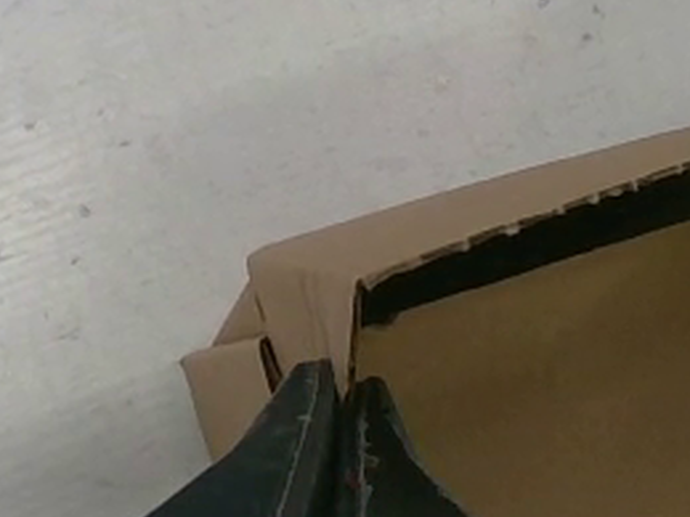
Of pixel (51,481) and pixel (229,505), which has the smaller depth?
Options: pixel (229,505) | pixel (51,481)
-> pixel (229,505)
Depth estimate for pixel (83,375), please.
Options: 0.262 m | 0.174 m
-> 0.262 m
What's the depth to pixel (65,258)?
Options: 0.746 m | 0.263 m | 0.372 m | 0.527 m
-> 0.263 m
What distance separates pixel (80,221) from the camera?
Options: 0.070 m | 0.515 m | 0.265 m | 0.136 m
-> 0.265 m
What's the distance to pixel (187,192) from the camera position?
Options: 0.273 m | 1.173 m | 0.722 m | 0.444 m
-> 0.273 m
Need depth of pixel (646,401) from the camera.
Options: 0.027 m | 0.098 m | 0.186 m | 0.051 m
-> 0.186 m
